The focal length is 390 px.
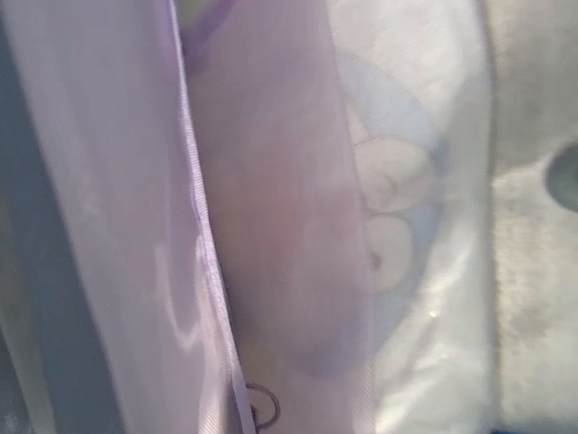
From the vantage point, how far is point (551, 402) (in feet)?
0.341

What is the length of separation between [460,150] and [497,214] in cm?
1.7

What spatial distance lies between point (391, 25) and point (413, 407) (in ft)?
0.317

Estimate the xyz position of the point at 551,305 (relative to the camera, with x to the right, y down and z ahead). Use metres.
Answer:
(0.055, 0.019, 0.101)

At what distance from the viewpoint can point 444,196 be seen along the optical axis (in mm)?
113

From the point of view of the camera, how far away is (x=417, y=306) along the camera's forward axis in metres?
0.117

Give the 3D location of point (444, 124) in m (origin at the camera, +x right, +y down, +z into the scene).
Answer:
(0.037, -0.021, 0.111)

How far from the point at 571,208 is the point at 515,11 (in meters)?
0.040

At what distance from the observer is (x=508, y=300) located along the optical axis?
10.4 centimetres

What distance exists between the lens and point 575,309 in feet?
0.325

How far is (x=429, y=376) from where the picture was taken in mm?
115

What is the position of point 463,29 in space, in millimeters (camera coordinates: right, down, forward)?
(38, -40, 104)

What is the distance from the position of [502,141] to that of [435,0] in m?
0.035

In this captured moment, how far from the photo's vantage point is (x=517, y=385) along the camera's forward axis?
10.7 centimetres

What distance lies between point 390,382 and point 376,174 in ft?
0.182

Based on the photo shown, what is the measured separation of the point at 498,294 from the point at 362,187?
40 millimetres

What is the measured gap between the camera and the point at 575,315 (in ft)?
0.326

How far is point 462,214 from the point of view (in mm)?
110
